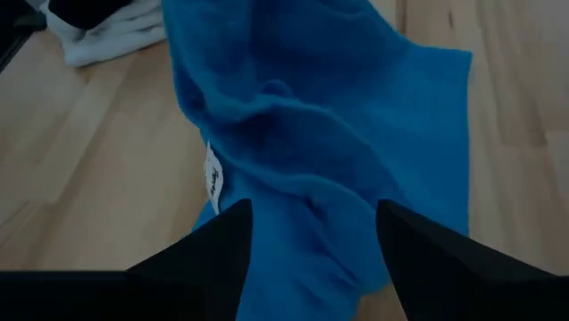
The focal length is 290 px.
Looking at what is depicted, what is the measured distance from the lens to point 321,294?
0.160 meters

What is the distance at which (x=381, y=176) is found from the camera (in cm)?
17.1

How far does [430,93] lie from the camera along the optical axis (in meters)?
0.223

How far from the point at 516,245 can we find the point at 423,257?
0.460ft

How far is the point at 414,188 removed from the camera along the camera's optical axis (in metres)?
0.190

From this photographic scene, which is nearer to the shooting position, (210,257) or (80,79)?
(210,257)

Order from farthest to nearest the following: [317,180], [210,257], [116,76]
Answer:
1. [116,76]
2. [317,180]
3. [210,257]

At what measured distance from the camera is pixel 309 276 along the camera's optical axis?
0.164m

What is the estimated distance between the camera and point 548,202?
176 millimetres

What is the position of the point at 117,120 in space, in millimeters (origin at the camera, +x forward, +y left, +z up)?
(283, 165, 40)

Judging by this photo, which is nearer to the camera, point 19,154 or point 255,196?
point 255,196

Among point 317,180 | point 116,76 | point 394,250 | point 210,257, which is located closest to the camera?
point 210,257

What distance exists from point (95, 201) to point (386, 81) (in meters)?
0.261

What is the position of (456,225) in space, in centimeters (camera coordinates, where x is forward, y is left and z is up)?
(17.5, -10.5, -4.0)

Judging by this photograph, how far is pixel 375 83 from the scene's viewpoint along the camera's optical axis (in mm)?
231

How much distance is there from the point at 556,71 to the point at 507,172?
100 mm

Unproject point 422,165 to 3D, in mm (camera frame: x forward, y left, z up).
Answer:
(198, -95, -4)

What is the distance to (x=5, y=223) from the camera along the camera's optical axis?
0.814ft

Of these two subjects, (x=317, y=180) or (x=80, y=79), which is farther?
(x=80, y=79)

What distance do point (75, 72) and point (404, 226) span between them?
1.300 feet

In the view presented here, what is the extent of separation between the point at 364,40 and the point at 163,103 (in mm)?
193

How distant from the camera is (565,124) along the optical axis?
0.645 ft

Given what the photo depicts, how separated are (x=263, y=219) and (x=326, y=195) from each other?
0.040m
